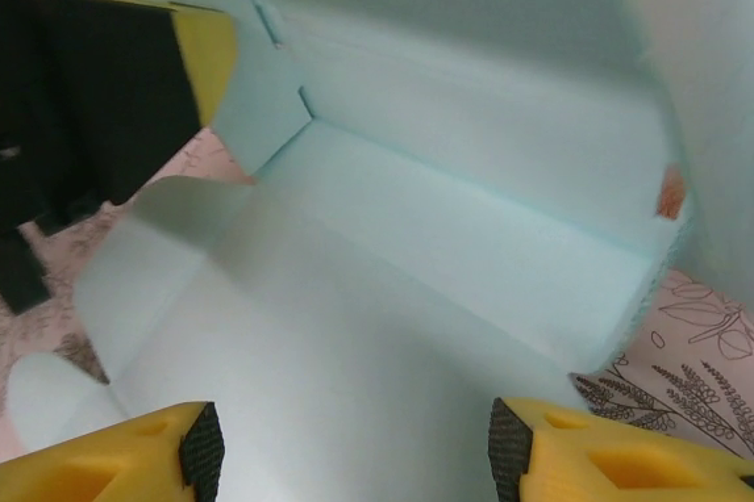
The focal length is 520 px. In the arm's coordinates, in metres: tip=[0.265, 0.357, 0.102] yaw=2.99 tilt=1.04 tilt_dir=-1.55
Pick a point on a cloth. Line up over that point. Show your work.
Cloth: pixel (702, 362)
Going straight down, the gripper lands at: (429, 479)
Error right in the picture: about 0.087 m
Error up in the picture: about 0.027 m
Picture right, in the arm's axes = (cos(yaw), sin(yaw)) = (cos(2.99), sin(2.99)) = (-0.989, 0.151)
Picture up, in the arm's axes = (-sin(yaw), cos(yaw)) = (-0.151, -0.989)
Move = error right * picture right + error up * picture up = 0.087 * (-0.989, 0.151) + 0.027 * (-0.151, -0.989) = (-0.090, -0.014) m
Goal = tip + move = (0.265, 0.357) + (-0.090, -0.014) = (0.175, 0.343) m
Distance to move = sqrt((-0.090)^2 + (-0.014)^2) = 0.091 m
Lined up already (within 0.02 m)? 0.091 >= 0.02, so no
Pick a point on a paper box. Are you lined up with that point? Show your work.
Paper box: pixel (452, 204)
Going straight down, the gripper lands at: (429, 479)
Error right in the picture: about 0.020 m
Error up in the picture: about 0.092 m
Picture right, in the arm's axes = (cos(yaw), sin(yaw)) = (cos(2.99), sin(2.99)) = (-0.989, 0.151)
Picture up, in the arm's axes = (-sin(yaw), cos(yaw)) = (-0.151, -0.989)
Move = error right * picture right + error up * picture up = 0.020 * (-0.989, 0.151) + 0.092 * (-0.151, -0.989) = (-0.034, -0.088) m
Goal = tip + move = (0.265, 0.357) + (-0.034, -0.088) = (0.231, 0.269) m
Distance to move = sqrt((-0.034)^2 + (-0.088)^2) = 0.094 m
Lined up (within 0.02 m)? 0.094 >= 0.02, so no
